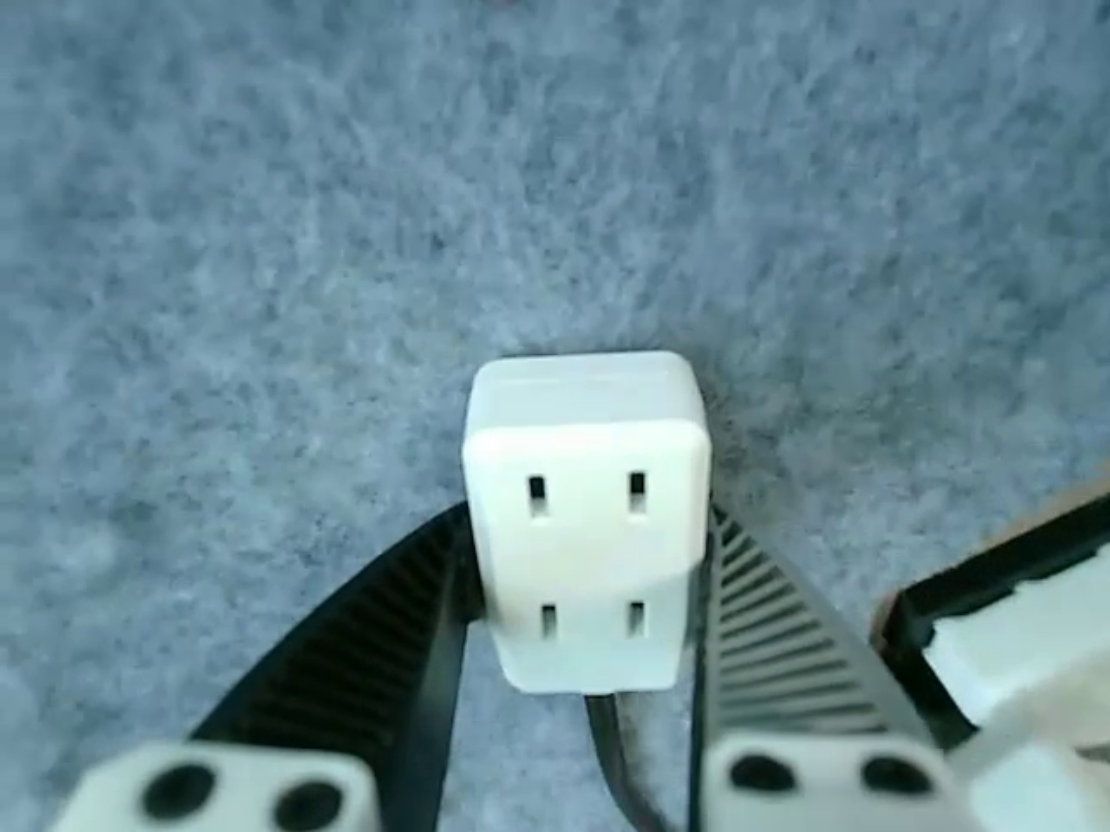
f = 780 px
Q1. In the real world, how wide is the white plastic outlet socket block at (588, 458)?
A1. I'd estimate 3.1 cm.

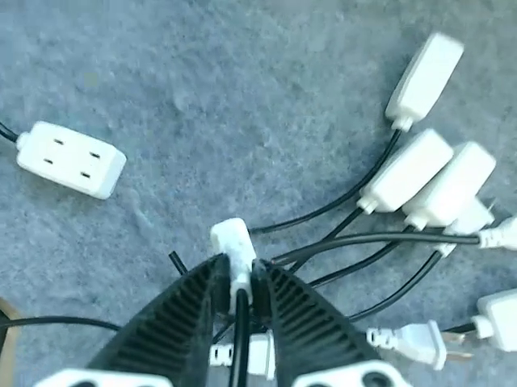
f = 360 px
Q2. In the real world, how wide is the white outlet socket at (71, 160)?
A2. I'd estimate 3.0 cm.

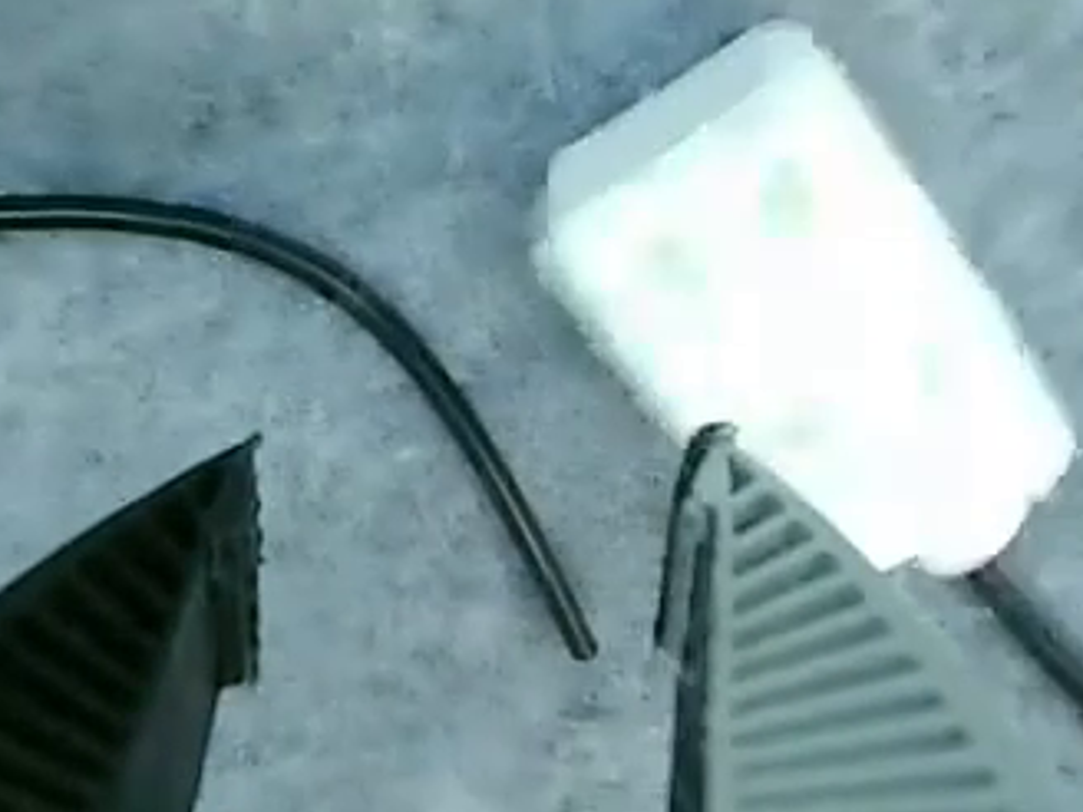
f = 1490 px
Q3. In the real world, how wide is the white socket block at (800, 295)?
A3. I'd estimate 3.1 cm.

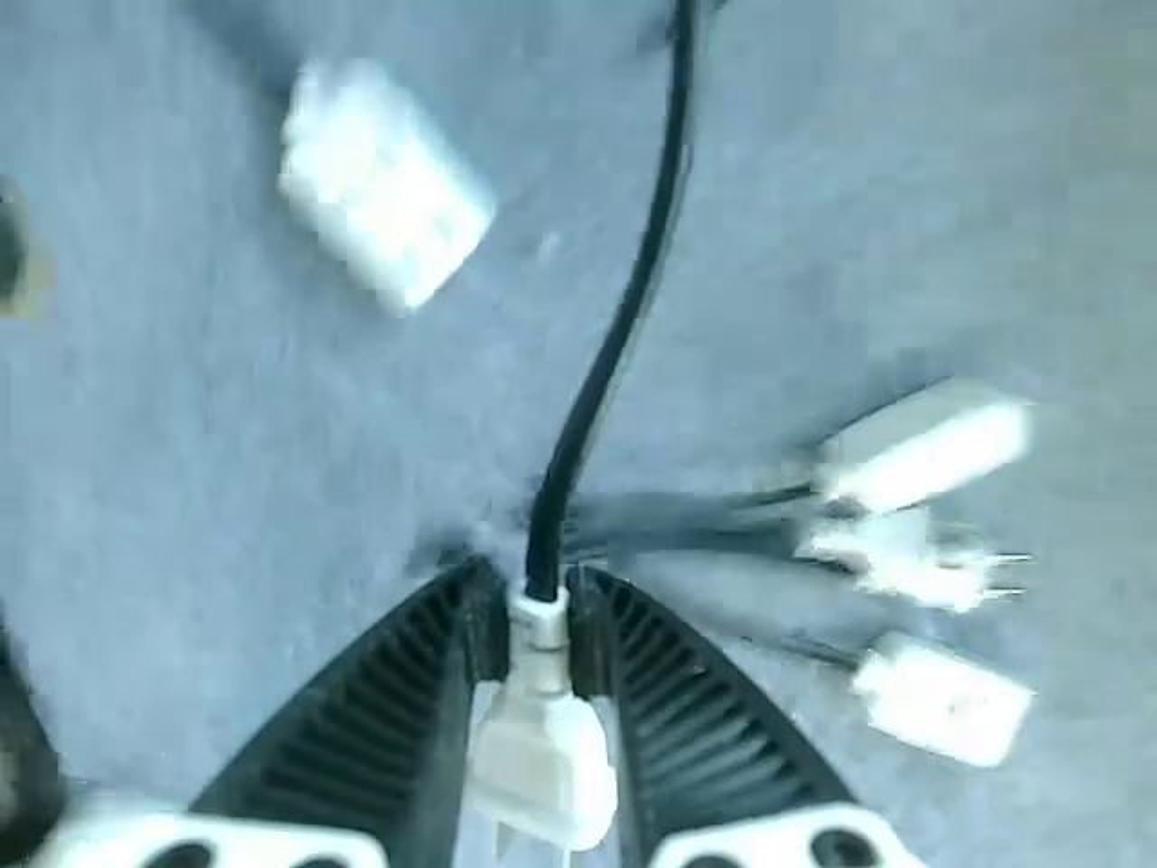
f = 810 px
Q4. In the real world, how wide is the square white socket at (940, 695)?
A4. I'd estimate 3.3 cm.

